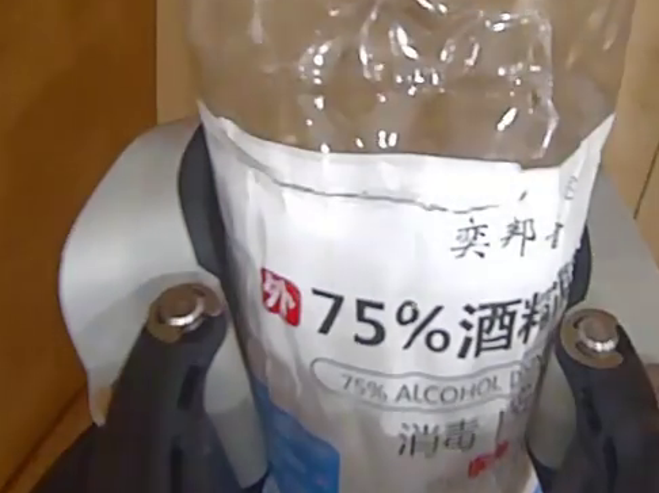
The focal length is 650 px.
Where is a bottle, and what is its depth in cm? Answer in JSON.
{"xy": [407, 16], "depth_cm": 7.7}
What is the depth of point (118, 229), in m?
0.10
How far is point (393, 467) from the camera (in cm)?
9.9
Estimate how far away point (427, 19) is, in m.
0.08
